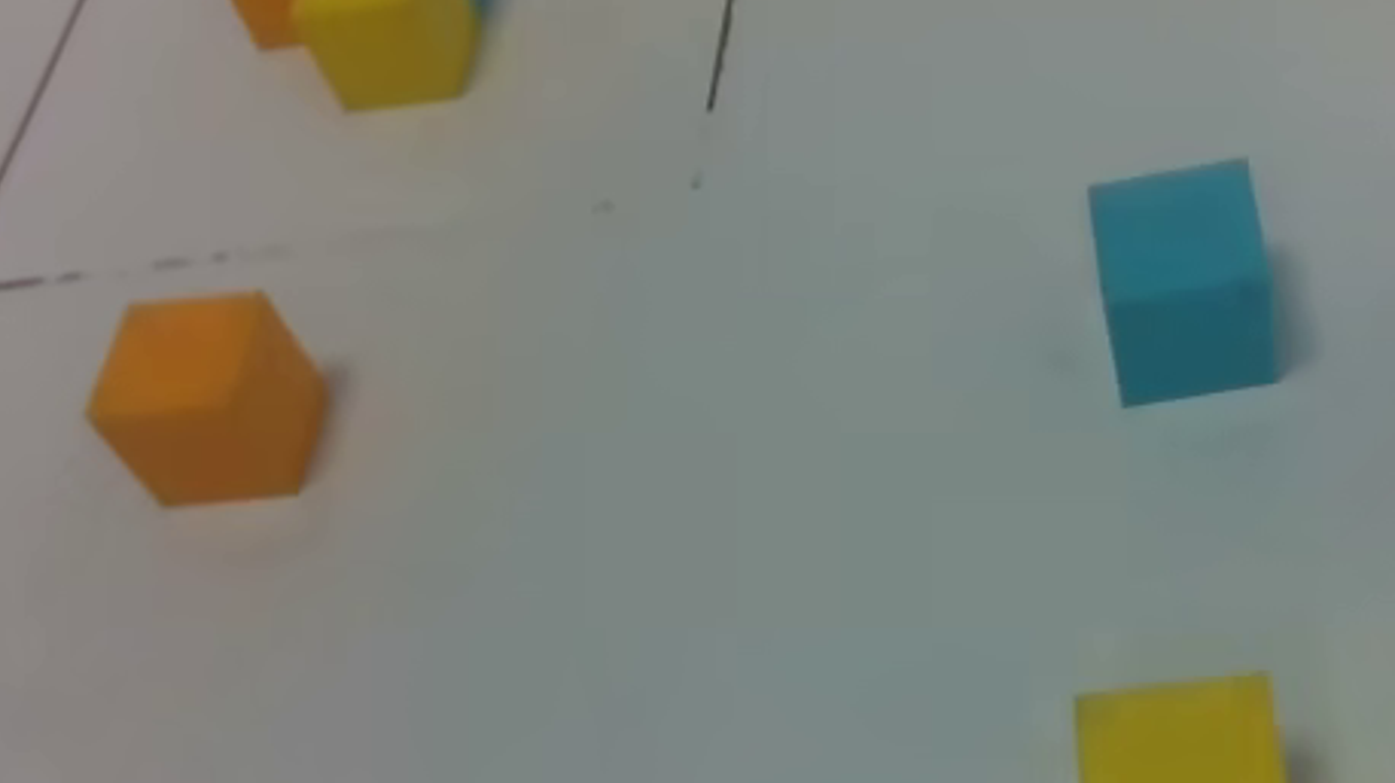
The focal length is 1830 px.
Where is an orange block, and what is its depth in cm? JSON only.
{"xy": [211, 394], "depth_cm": 46.0}
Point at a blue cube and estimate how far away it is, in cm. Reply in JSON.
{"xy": [1180, 236], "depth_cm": 42.9}
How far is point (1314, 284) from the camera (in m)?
0.47
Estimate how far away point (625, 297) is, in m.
0.51
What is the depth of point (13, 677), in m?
0.46
